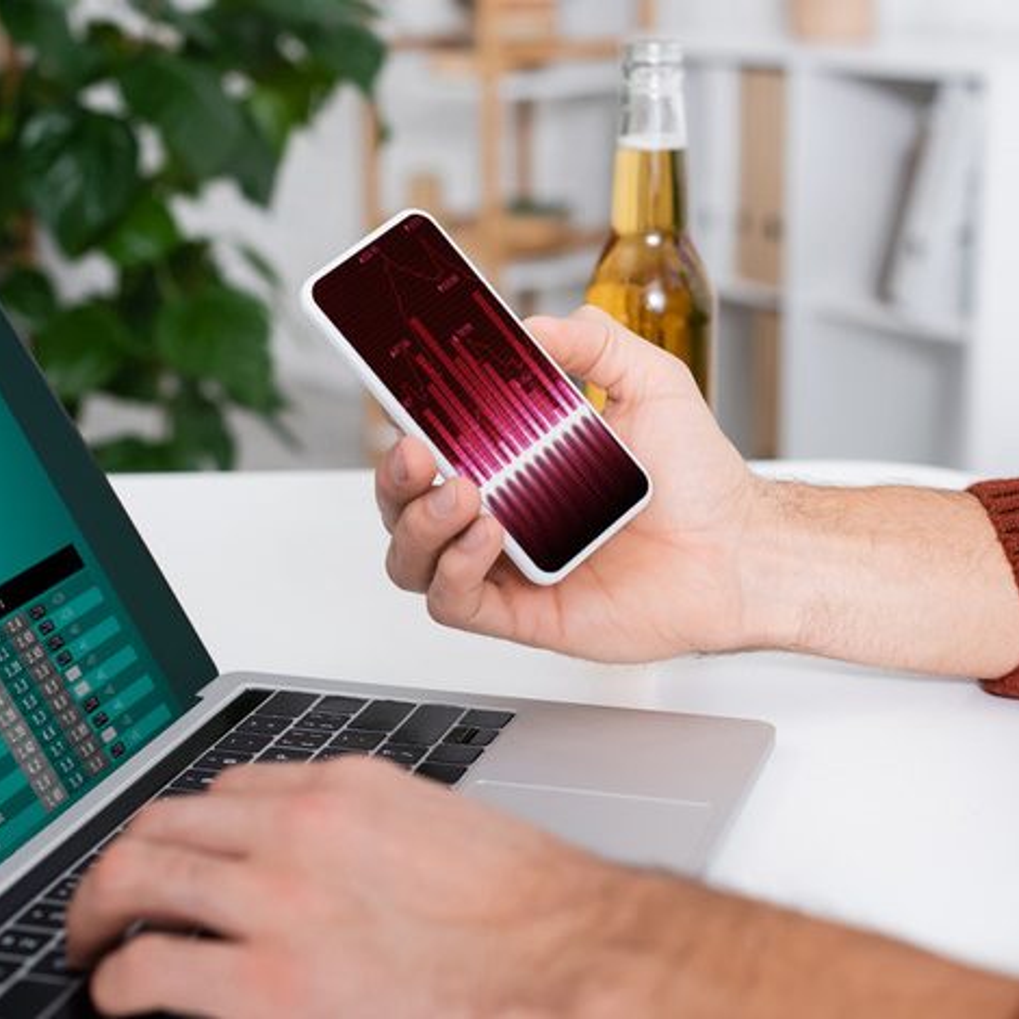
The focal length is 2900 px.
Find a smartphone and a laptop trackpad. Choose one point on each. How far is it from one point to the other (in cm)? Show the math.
Smartphone: at (478, 391), depth ≈ 110.4 cm
Laptop trackpad: at (608, 820), depth ≈ 100.5 cm
Offset in the image plane ≈ 15.9 cm
Depth offset = 110.4 - 100.5 = 9.9 cm
Distance = √(offset in the image plane² + depth offset²) = √(15.9² + 9.9²) = 18.7 cm
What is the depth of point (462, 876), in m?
0.872
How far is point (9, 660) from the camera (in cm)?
102.6
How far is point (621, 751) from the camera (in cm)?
105.9
